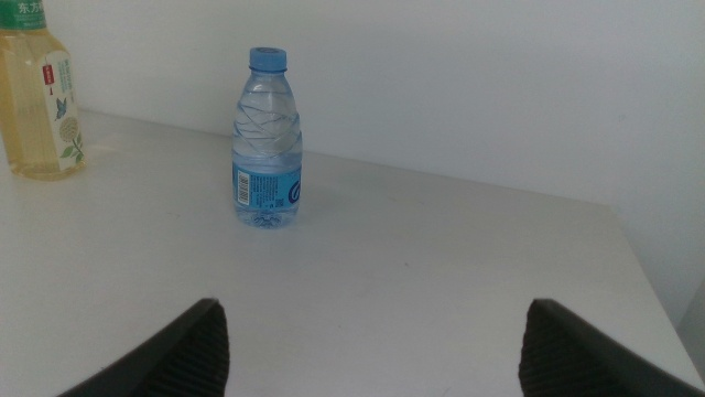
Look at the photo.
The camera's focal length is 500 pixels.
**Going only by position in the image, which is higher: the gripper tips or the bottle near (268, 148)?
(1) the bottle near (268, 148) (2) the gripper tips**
1

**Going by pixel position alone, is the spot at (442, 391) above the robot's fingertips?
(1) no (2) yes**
1

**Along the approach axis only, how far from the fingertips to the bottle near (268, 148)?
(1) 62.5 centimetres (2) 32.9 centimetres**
2

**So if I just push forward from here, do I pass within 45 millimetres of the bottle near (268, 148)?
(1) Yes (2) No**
2

